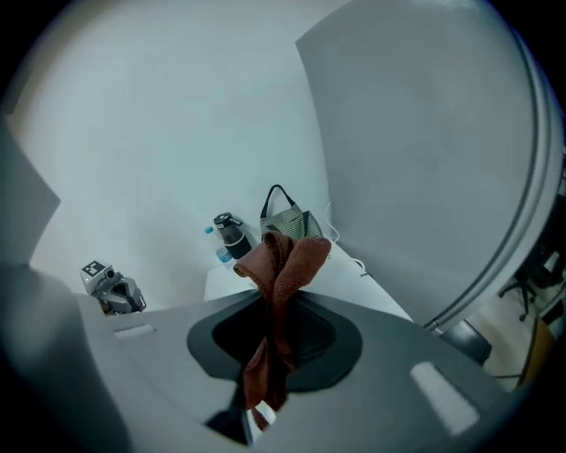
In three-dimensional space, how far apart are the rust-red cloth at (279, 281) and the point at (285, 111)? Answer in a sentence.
The straight-line distance between the rust-red cloth at (279, 281) and the point at (285, 111) is 21.5 inches.

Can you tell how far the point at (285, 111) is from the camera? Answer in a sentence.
The distance from the camera to the point at (285, 111) is 15.7 inches.

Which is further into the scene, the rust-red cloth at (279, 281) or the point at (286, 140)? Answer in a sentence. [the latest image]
From the camera's viewpoint, the farther of the rust-red cloth at (279, 281) and the point at (286, 140) is the point at (286, 140).

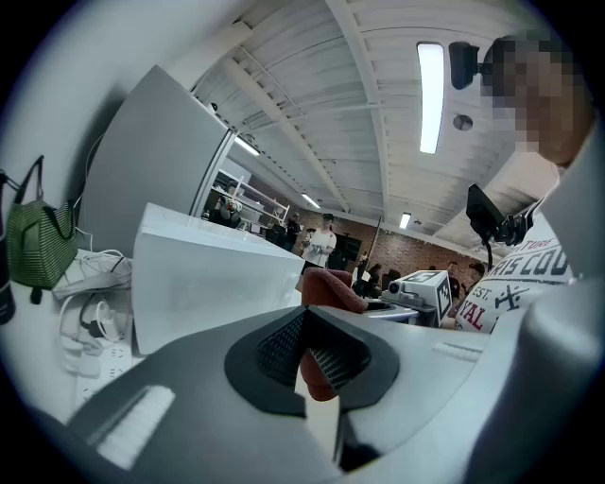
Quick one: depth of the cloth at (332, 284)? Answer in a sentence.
The estimated depth of the cloth at (332, 284) from the camera is 5.6 inches.

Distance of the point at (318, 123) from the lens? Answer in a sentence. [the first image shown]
The range from the camera to the point at (318, 123) is 17.7 inches.

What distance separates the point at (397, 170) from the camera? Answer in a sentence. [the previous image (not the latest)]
From the lens, the point at (397, 170) is about 9.3 inches away.

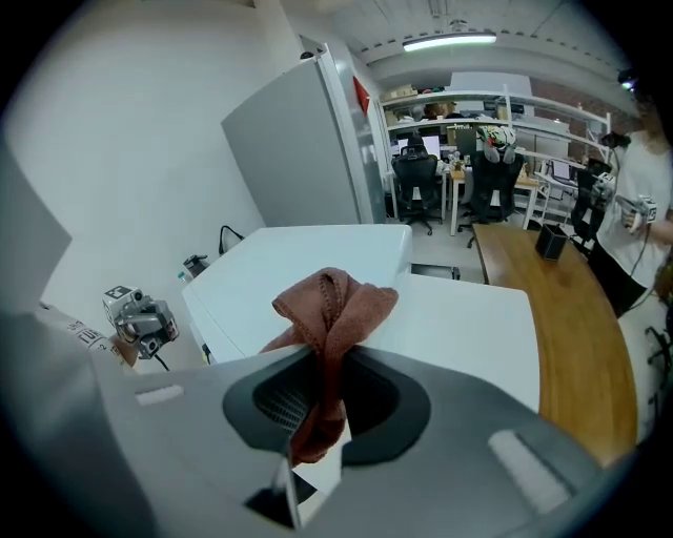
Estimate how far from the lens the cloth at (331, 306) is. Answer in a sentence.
The distance between the lens and the cloth at (331, 306) is 4.1 inches.

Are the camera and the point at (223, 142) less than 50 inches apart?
Yep.

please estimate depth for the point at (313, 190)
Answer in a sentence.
The z-distance from the camera to the point at (313, 190) is 23.2 inches.

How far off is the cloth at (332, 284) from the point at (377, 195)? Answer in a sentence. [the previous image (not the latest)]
The distance from the point at (377, 195) to the cloth at (332, 284) is 157.0 inches.

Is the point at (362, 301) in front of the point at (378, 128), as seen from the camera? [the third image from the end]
Nope.

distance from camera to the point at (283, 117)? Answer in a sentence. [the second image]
The point at (283, 117) lies at roughly 76.7 inches from the camera.

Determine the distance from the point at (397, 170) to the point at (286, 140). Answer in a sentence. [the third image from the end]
Measured point to point, the point at (397, 170) and the point at (286, 140) are 14.8 inches apart.

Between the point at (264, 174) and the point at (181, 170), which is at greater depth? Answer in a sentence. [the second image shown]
Of the point at (264, 174) and the point at (181, 170), the one farther from the camera is the point at (264, 174).

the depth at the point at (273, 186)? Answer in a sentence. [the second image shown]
The camera is separated from the point at (273, 186) by 171.4 inches.

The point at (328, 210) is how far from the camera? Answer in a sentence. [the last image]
The range from the camera to the point at (328, 210) is 24.7 inches.

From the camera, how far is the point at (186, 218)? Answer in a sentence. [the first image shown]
The z-distance from the camera to the point at (186, 218) is 17.7 inches.

